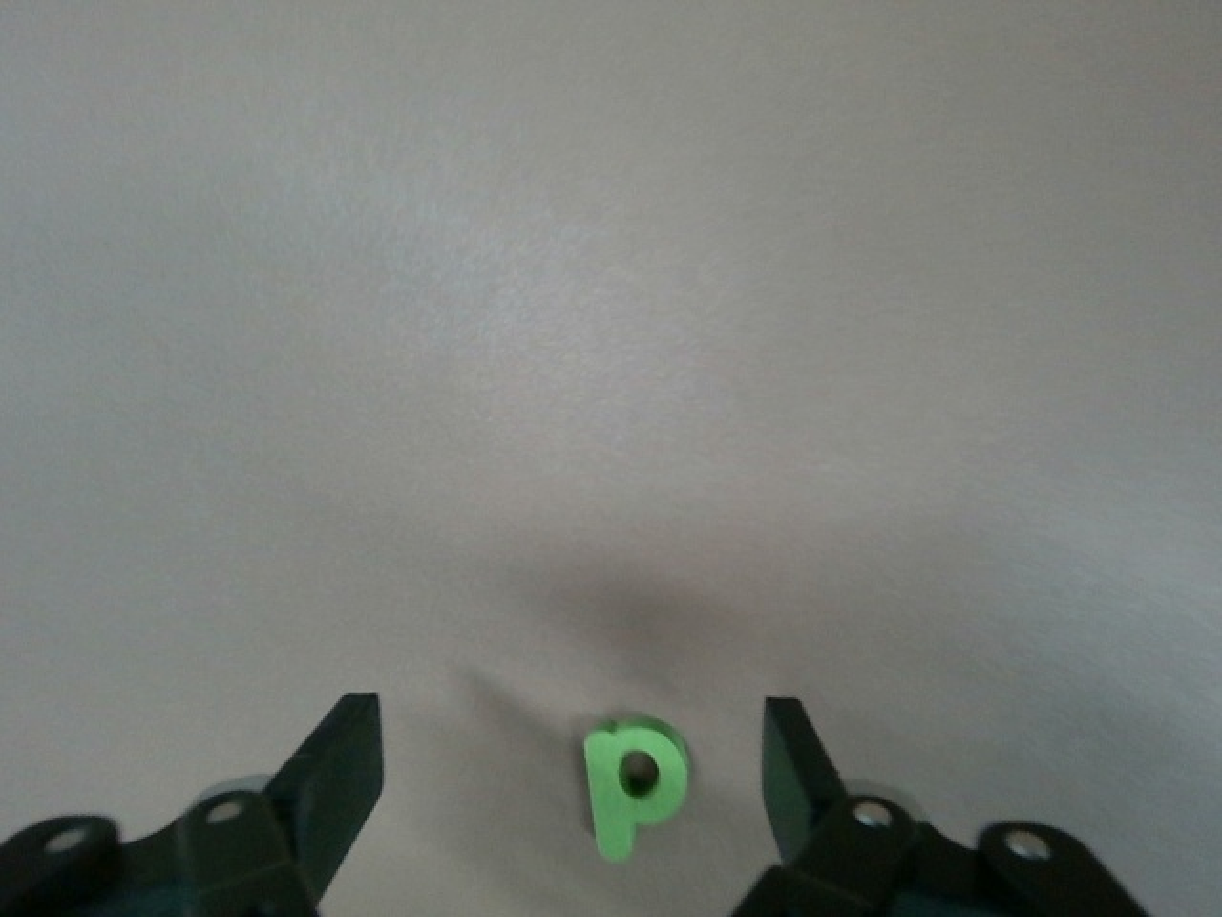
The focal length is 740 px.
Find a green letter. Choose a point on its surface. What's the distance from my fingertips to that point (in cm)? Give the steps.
Where the fingertips would meet: pixel (570, 746), depth ~ 16.4 cm
Green letter: pixel (634, 755), depth ~ 18.6 cm
Ahead = object depth - fingertip depth = 18.6 - 16.4 = 2.2 cm
Right of the fingertips ~ 1.5 cm
Down from the fingertips ~ 1.1 cm
Total distance = sqrt(ahead**2 + right**2 + down**2) = sqrt(2.2**2 + 1.5**2 + 1.1**2) = 2.9 cm
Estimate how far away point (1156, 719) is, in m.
0.17
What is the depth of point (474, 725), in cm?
19.3
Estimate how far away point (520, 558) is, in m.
0.19
